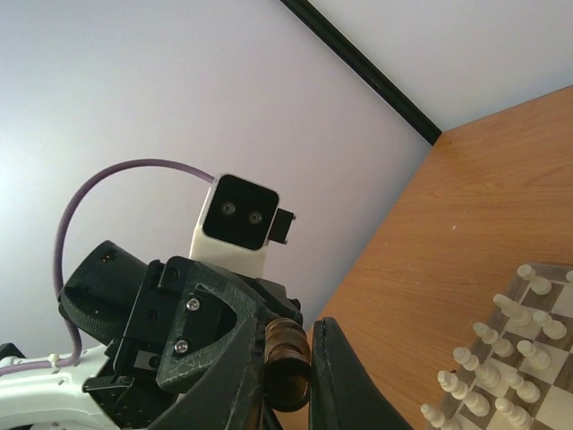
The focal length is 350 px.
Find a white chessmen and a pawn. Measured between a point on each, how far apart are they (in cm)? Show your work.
White chessmen: at (556, 331), depth ≈ 29.7 cm
Pawn: at (525, 389), depth ≈ 28.3 cm
Gap in the image plane ≈ 5.6 cm
Depth gap = 29.7 - 28.3 = 1.4 cm
Total distance = √(gap in the image plane² + depth gap²) = √(5.6² + 1.4²) = 5.8 cm
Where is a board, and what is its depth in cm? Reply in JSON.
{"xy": [551, 411], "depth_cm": 26.9}
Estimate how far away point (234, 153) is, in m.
0.751
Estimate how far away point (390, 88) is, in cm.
84.3
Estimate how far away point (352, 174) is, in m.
0.830
